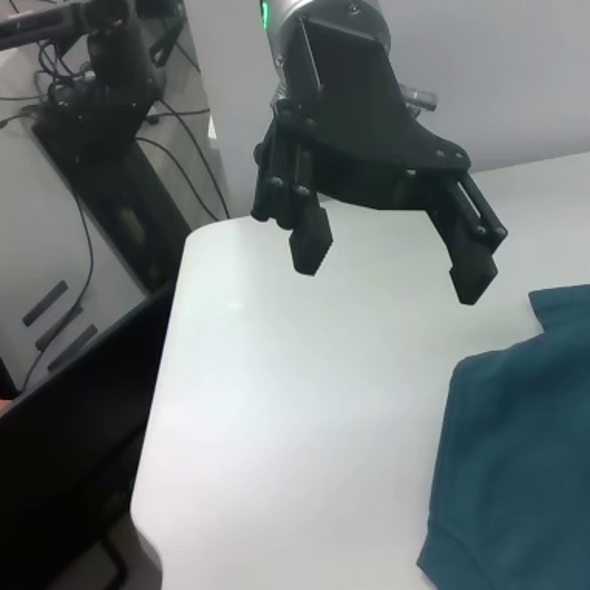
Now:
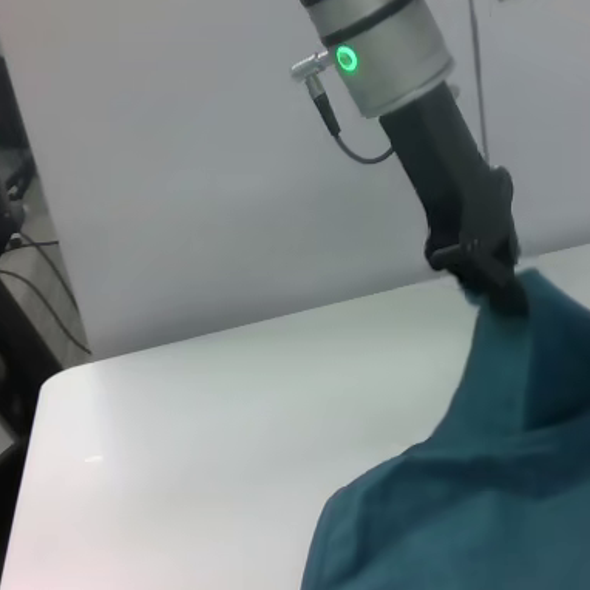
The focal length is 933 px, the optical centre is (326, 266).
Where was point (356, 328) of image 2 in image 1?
[501, 197]
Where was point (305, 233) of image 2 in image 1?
[453, 97]
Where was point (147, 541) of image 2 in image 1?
[288, 383]
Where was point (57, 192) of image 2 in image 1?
[206, 43]
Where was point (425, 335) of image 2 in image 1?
[576, 207]
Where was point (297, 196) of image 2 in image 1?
[448, 56]
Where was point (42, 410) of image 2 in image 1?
[186, 259]
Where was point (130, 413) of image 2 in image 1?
[271, 267]
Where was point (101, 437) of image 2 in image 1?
[242, 288]
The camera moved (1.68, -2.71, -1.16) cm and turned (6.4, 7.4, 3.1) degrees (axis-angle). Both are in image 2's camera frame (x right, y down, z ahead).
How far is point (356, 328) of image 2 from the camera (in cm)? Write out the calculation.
Same point in image 1: (501, 197)
Lens distortion: small
With the camera's turn undone = (501, 197) rotated by (-6.4, -7.4, -3.1) degrees = (377, 296)
Parallax in y = 296 - 328 = -32 px
Pixels from centre = 296 - 266 = 30 px
Depth = (focal length * move down - pixels from centre * move ahead) / parallax = (933 * (-2.71) - 30 * (-1.16)) / (-32) = (-2528.43 - (-34.8)) / (-32) = -2493.63 / (-32) = 77.9 cm
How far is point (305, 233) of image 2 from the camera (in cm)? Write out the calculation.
Same point in image 1: (453, 97)
Lens distortion: small
With the camera's turn undone = (453, 97) rotated by (-6.4, -7.4, -3.1) degrees = (324, 201)
Parallax in y = 201 - 233 = -32 px
Pixels from centre = 201 - 266 = -65 px
Depth = (focal length * move down - pixels from centre * move ahead) / parallax = (933 * (-2.71) - (-65) * (-1.16)) / (-32) = (-2528.43 - 75.4) / (-32) = -2603.83 / (-32) = 81.4 cm
